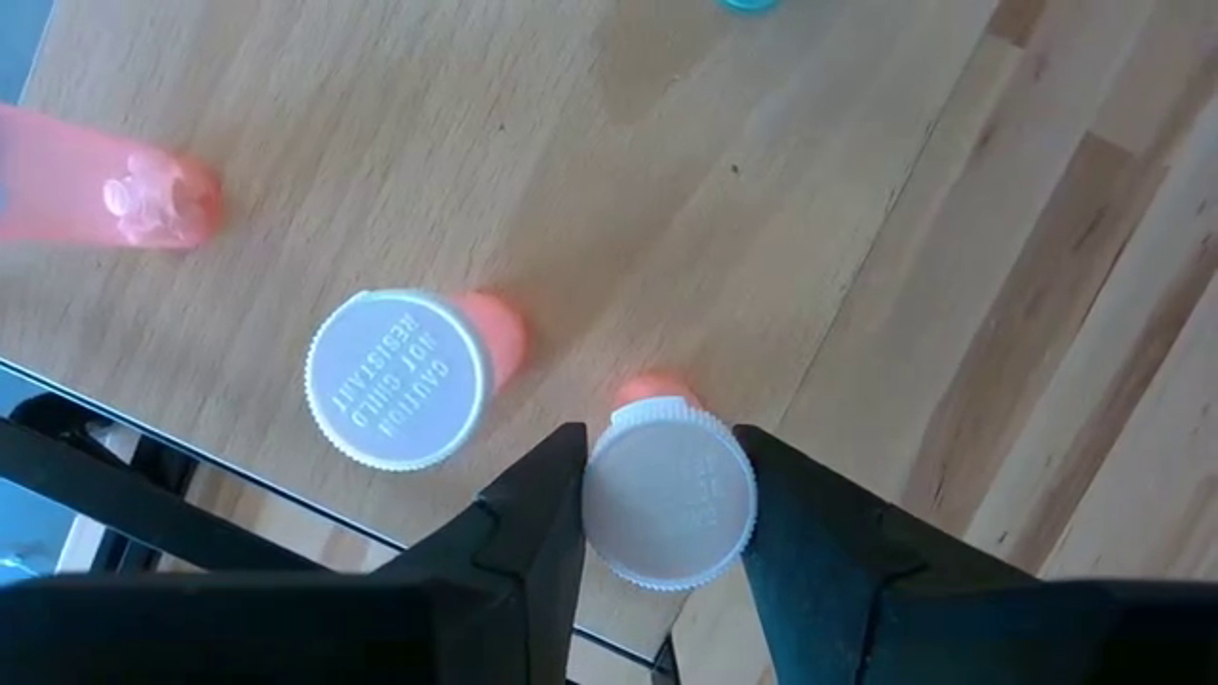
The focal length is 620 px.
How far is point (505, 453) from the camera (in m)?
0.151
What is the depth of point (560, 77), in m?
0.138
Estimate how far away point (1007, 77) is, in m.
0.276
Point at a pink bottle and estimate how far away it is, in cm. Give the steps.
Location: (96, 189)
Edges: (104, 244), (112, 137)
Size in pixels = √((112 − 104)² + (244 − 137)²) = 107 px
True size ≈ 2.1 cm
Depth = focal length × true size ÷ size in pixels = 620 × 2.1 ÷ 107 = 12.2 cm
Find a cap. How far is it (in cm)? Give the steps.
Location: (670, 484)
Edges: (624, 575), (715, 417)
Size in pixels = √((715 − 624)² + (575 − 417)²) = 182 px
True size ≈ 2.7 cm
Depth = focal length × true size ÷ size in pixels = 620 × 2.7 ÷ 182 = 9.2 cm
